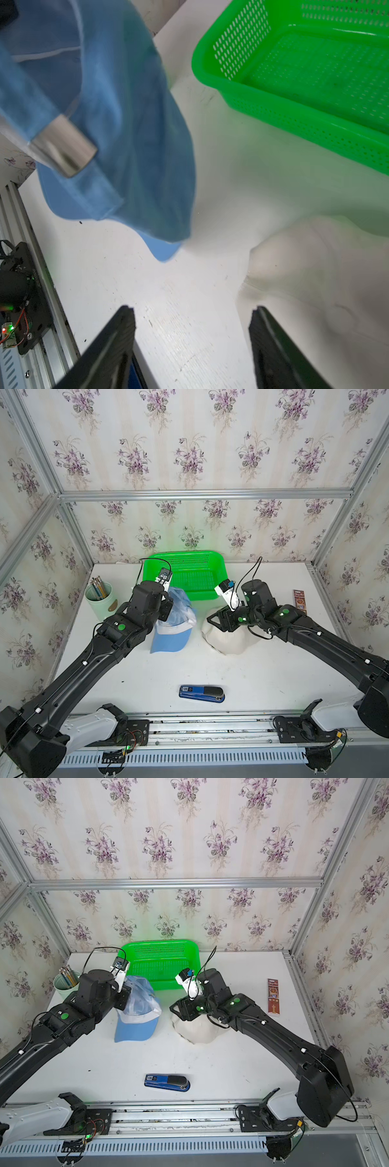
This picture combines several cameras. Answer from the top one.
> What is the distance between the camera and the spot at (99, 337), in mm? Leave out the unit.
76
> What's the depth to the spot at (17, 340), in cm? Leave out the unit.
36.8
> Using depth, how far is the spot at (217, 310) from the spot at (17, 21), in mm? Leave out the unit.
317
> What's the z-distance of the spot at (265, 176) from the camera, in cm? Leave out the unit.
33.2
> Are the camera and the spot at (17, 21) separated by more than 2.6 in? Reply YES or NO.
YES
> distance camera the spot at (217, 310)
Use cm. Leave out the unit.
28.9
